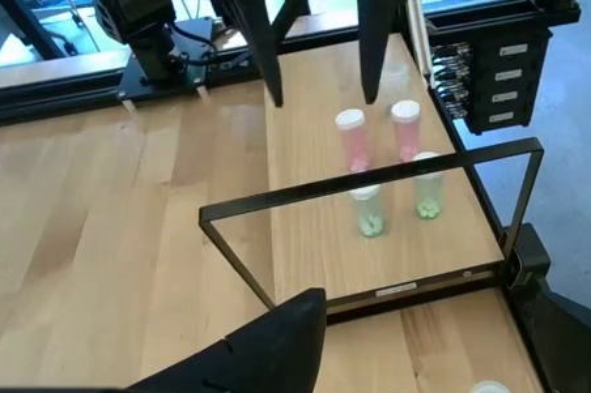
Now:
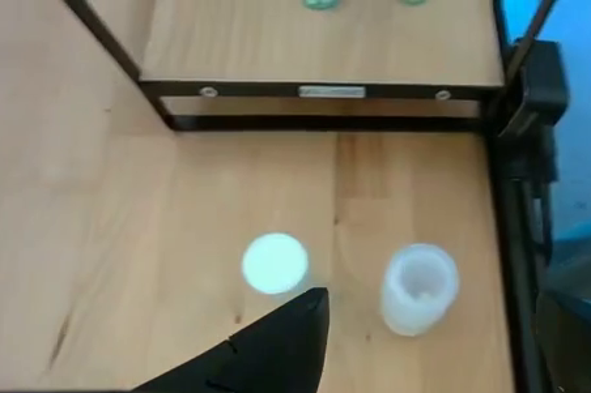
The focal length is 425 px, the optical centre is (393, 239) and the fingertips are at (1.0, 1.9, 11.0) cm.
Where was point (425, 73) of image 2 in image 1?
[452, 263]
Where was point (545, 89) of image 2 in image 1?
[533, 257]
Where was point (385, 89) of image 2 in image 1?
[428, 279]
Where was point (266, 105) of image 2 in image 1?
[349, 304]
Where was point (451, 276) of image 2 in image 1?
out of view
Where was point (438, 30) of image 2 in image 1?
[452, 232]
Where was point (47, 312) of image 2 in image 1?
out of view
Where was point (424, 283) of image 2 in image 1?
out of view
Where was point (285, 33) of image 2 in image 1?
[357, 259]
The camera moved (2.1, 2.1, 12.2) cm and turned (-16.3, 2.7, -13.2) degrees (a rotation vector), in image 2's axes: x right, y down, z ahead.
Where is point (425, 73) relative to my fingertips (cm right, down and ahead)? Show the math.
Same point in image 1: (452, 263)
Lens distortion: small
Corrected for the turn = (452, 263) rotated by (16.3, -2.7, 13.2) degrees = (440, 153)
Disparity in y = 153 − 73 = 80 px
Pixels from centre = 153 − 239 = -86 px
Depth = (focal length × move down − pixels from centre × move ahead) ÷ disparity = (425 × 2.1 − (-86) × 12.2) ÷ 80 = (892.5 − (-1049.2)) ÷ 80 = 1941.7 ÷ 80 = 24.3 cm
Right of the camera = (x − centre x) × depth ÷ focal length = (425 − 393) × 24.3 ÷ 425 = 1.8 cm
Down from the camera = (y − centre y) × depth ÷ focal length = (73 − 239) × 24.3 ÷ 425 = -9.5 cm
Offset = (right, down, depth) − fingertips = (1.8, -9.5, 24.3) − (1.0, 1.9, 11.0) = (0.8, -11.4, 13.3) cm
Would the fingertips close on that exact spot? no
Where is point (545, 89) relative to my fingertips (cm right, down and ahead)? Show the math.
Same point in image 1: (533, 257)
Lens distortion: small
Corrected for the turn = (533, 257) rotated by (16.3, -2.7, 13.2) degrees = (520, 166)
Disparity in y = 166 − 89 = 77 px
Pixels from centre = 166 − 239 = -73 px
Depth = (focal length × move down − pixels from centre × move ahead) ÷ disparity = (425 × 2.1 − (-73) × 12.2) ÷ 77 = (892.5 − (-890.6)) ÷ 77 = 1783.1 ÷ 77 = 23.2 cm
Right of the camera = (x − centre x) × depth ÷ focal length = (545 − 393) × 23.2 ÷ 425 = 8.3 cm
Down from the camera = (y − centre y) × depth ÷ focal length = (89 − 239) × 23.2 ÷ 425 = -8.2 cm
Offset = (right, down, depth) − fingertips = (8.3, -8.2, 23.2) − (1.0, 1.9, 11.0) = (7.3, -10.1, 12.2) cm
Would the fingertips close on that exact spot? no
